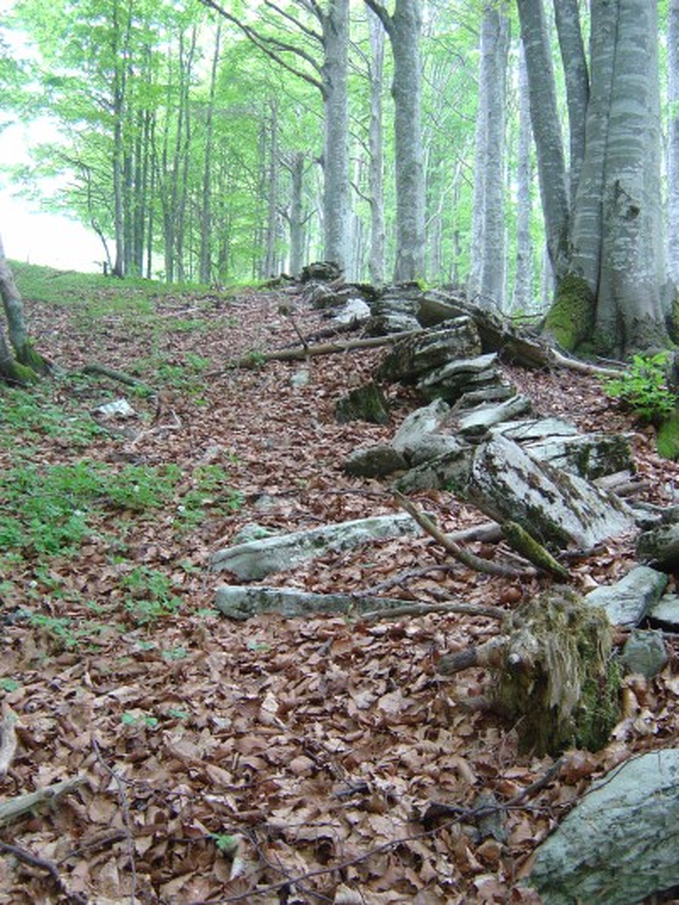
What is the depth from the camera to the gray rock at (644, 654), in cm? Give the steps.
Edge pixels: (620, 656), (668, 656)
Physical span parallel to the image plane ~ 23.2 cm
Apparent span = 668 - 620 = 48 px
Focal length ~ 700 px
Depth = focal length * physical span / apparent span = 700 * 23.2 / 48 = 338.3 cm
